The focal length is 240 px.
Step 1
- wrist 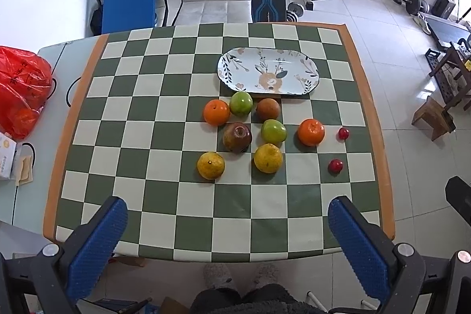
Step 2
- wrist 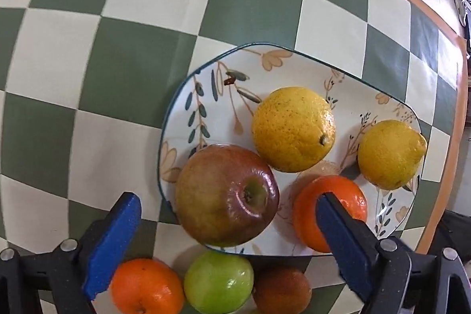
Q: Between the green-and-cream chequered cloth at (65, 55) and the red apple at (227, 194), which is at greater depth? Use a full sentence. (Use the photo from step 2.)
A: Between the red apple at (227, 194) and the green-and-cream chequered cloth at (65, 55), the one that lies farther from the camera is the green-and-cream chequered cloth.
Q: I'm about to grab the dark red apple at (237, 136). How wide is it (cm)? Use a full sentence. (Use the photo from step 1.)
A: The estimated width of the dark red apple at (237, 136) is 6.5 cm.
